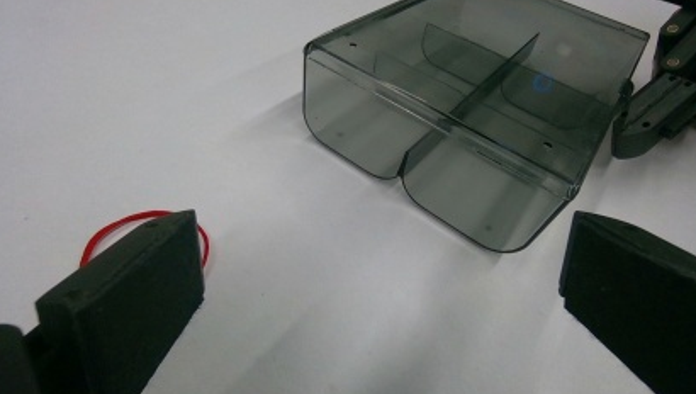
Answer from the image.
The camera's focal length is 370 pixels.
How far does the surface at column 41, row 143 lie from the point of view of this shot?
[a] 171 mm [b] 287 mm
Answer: a
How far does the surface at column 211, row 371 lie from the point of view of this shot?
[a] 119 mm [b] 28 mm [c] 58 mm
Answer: a
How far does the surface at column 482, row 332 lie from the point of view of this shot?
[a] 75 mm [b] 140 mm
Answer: b
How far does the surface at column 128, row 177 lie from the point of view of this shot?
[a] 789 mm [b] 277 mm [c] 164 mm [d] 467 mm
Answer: c
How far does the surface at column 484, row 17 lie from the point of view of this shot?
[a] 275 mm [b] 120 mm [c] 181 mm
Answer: a
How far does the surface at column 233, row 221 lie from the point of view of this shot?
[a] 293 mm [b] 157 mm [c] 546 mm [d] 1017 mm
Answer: b
